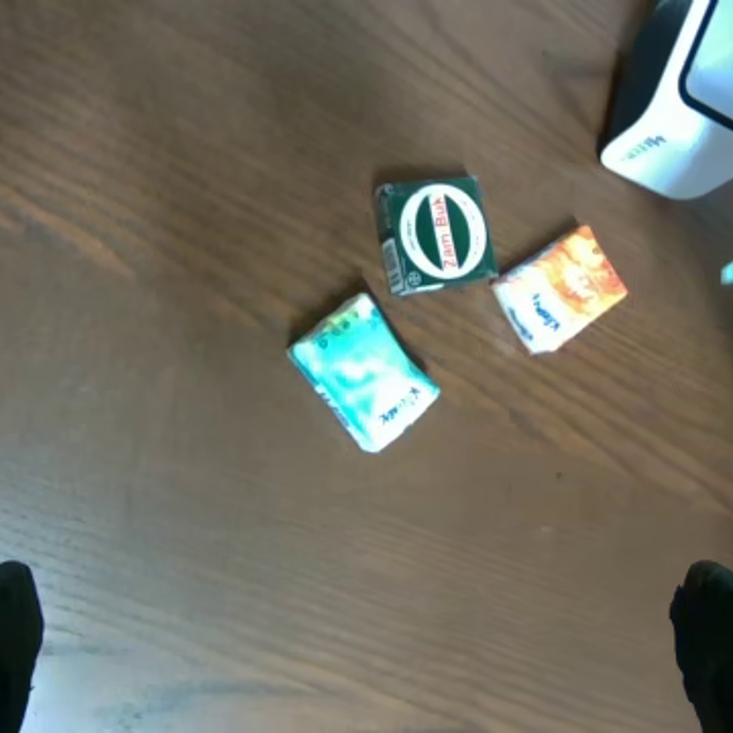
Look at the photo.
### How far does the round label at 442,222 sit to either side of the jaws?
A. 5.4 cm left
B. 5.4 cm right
B.

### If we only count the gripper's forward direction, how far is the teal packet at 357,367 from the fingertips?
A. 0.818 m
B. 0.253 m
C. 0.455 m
B.

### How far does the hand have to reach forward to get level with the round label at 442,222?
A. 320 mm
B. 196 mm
A.

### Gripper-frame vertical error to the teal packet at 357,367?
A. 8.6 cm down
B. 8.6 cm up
A.

